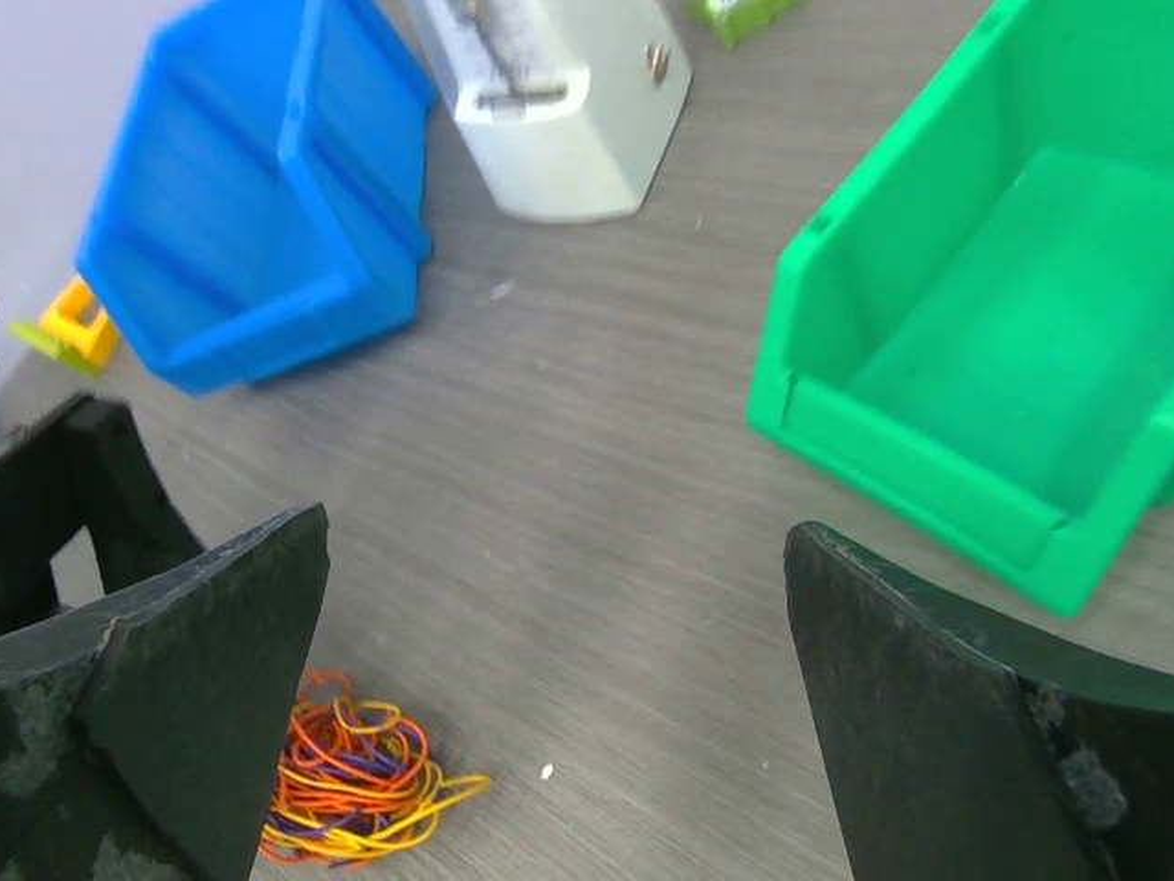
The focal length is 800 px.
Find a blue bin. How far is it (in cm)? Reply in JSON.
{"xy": [252, 252], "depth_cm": 52.5}
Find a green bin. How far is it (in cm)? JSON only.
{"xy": [1046, 276], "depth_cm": 29.3}
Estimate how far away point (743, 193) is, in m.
0.379
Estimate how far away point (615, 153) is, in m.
0.381
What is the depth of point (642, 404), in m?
0.352
